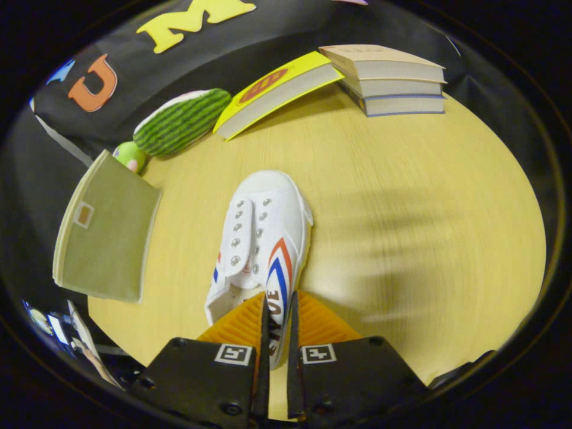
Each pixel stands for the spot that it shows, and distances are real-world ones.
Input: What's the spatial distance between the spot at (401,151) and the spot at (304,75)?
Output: 0.194 m
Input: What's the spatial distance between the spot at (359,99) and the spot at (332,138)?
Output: 0.102 m
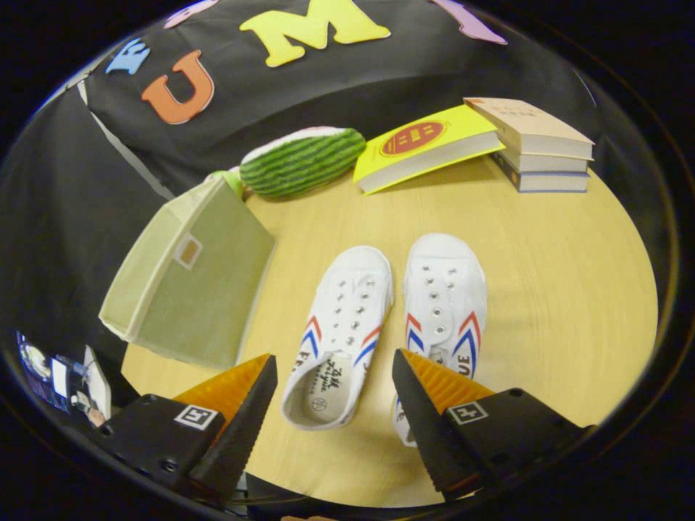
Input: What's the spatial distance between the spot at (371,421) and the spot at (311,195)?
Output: 0.493 m
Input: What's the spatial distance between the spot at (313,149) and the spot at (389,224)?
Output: 0.225 m
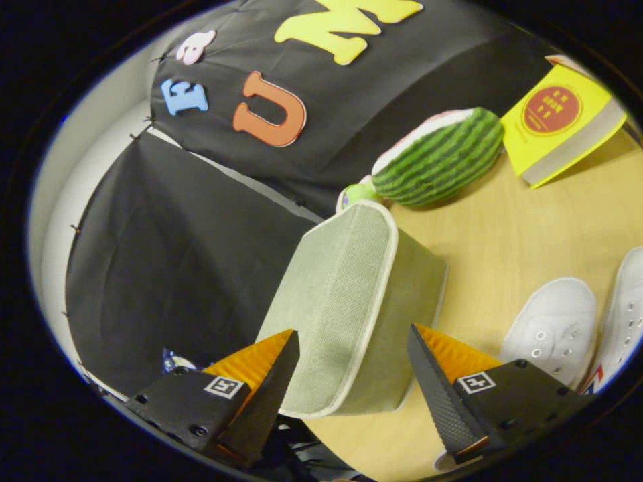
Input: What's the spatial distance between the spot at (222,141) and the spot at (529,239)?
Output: 1.129 m
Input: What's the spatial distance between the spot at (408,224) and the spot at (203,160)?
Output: 1.091 m
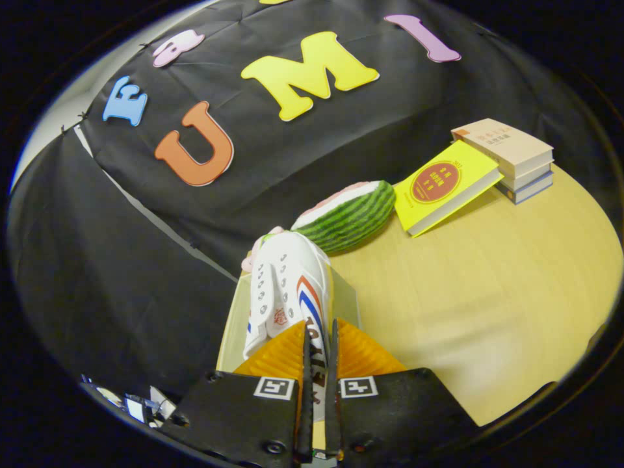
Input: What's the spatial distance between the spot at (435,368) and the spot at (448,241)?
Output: 0.298 m
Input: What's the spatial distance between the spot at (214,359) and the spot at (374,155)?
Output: 1.223 m
